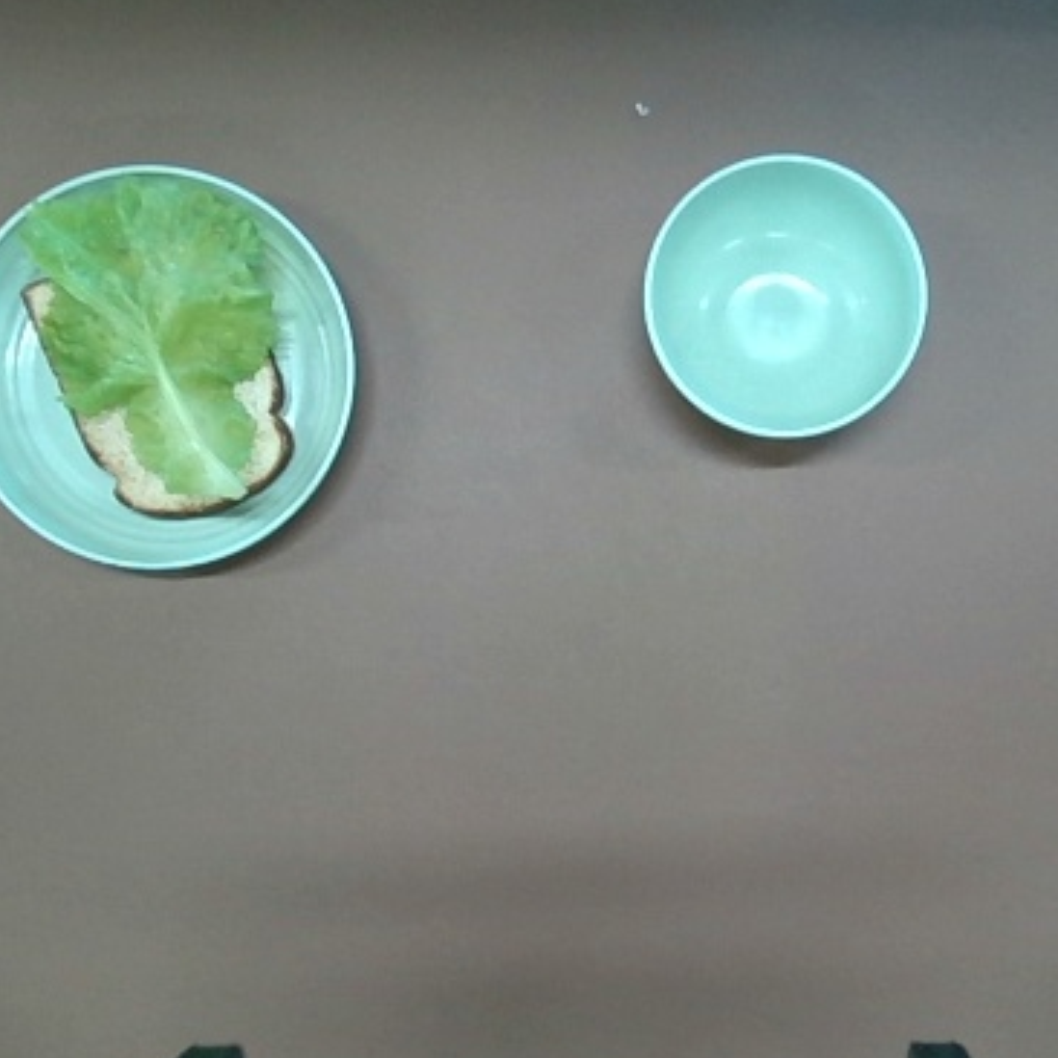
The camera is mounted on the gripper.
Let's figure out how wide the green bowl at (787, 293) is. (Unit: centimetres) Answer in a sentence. Measured across, the green bowl at (787, 293) comes to 13.5 centimetres.
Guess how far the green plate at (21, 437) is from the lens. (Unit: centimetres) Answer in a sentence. The estimated depth of the green plate at (21, 437) from the camera is 56.2 centimetres.
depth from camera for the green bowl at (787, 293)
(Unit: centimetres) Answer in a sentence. Relative to the camera, the green bowl at (787, 293) sits at a depth of 57.1 centimetres.
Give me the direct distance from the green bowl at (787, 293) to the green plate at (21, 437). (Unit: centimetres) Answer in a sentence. Taking depth into account, the green bowl at (787, 293) and the green plate at (21, 437) are 39.5 centimetres apart.
